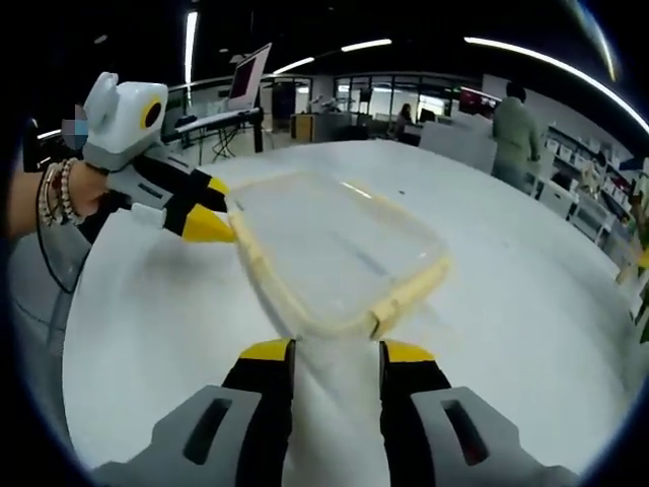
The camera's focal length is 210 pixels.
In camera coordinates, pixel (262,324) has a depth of 15.4 cm.
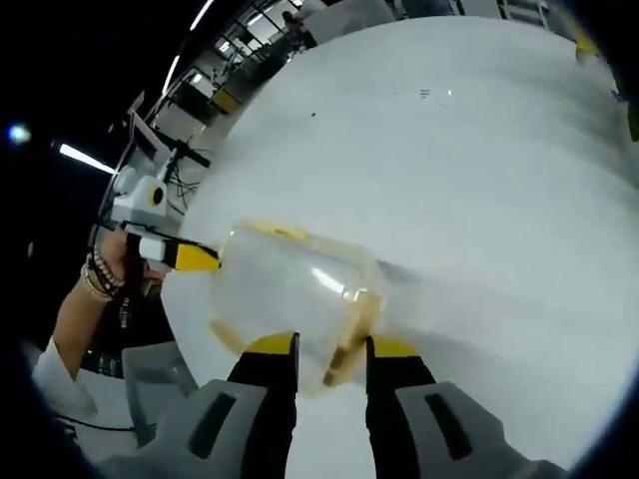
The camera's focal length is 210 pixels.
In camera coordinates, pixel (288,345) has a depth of 9.1 cm.
